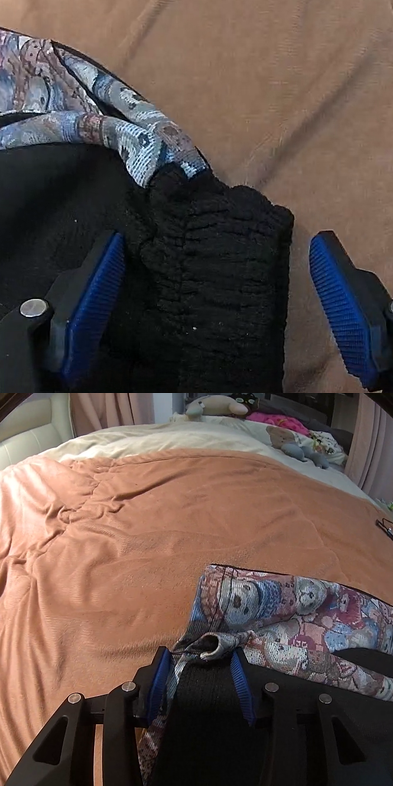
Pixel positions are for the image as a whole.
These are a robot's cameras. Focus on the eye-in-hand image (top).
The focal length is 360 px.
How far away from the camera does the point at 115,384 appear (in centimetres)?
12.3

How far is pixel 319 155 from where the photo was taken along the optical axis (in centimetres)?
18.3

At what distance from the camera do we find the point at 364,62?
200 millimetres

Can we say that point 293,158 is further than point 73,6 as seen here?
No

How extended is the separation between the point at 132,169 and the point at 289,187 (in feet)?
0.249

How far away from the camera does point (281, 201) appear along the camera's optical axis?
178 mm

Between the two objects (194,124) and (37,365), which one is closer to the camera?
(37,365)

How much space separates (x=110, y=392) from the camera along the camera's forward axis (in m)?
0.121

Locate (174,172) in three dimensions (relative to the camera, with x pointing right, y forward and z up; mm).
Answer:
(-9, 153, 10)

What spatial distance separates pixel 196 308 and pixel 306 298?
56mm

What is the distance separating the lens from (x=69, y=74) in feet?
0.634

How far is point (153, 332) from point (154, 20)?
198 millimetres

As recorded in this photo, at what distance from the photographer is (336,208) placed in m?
0.172

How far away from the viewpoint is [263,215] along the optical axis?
144 millimetres

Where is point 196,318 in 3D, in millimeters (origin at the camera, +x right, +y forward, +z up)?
(0, 132, -45)

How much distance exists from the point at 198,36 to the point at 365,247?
0.161 m

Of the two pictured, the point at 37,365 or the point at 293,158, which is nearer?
the point at 37,365
